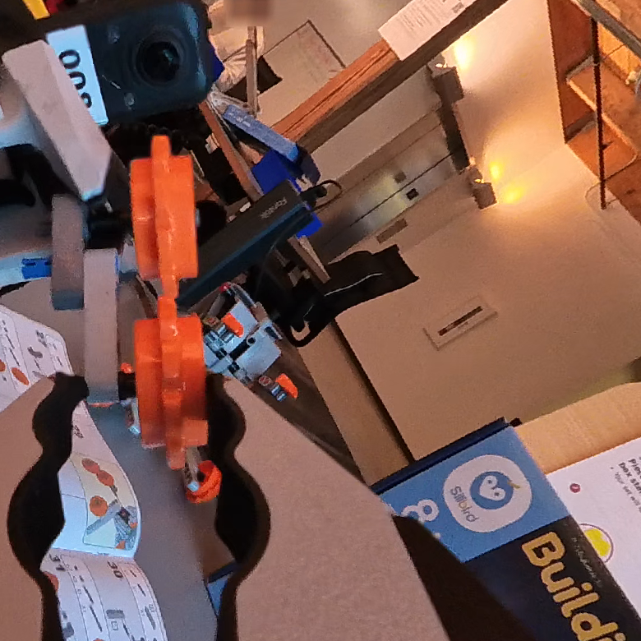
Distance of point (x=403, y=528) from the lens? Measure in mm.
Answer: 94
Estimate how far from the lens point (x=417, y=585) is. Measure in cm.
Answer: 8
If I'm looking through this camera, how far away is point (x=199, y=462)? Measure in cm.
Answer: 50
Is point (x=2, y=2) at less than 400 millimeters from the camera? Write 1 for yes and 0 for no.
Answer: 1
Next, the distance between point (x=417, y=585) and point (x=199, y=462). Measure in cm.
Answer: 44
